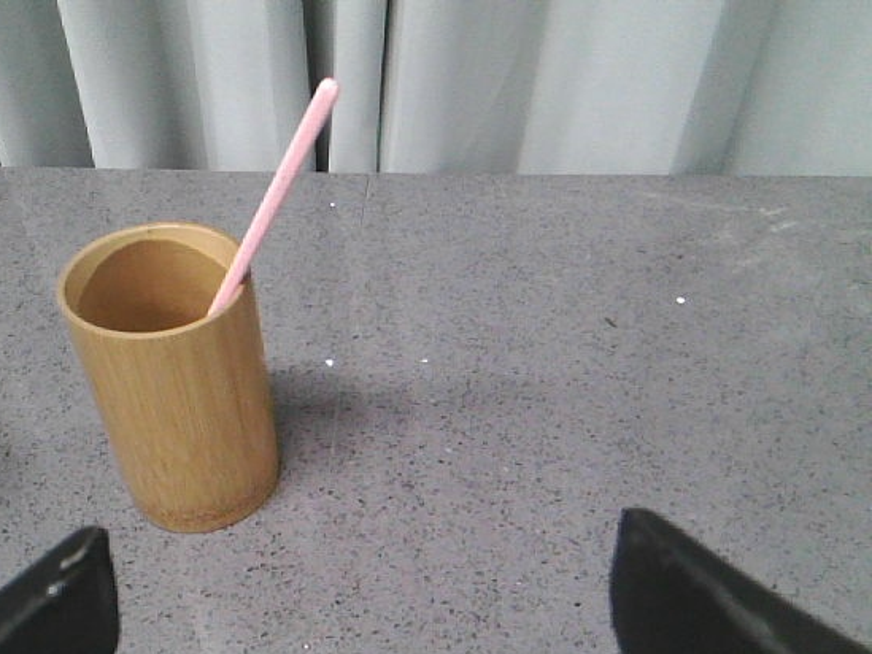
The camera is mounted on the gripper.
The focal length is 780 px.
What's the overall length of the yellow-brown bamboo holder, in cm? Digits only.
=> 14.6
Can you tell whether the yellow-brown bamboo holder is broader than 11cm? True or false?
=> False.
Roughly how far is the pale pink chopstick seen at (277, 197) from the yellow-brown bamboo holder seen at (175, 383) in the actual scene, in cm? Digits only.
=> 8.4
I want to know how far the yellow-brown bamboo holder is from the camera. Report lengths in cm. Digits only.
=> 31.2
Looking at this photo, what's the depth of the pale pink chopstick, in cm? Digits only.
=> 29.3
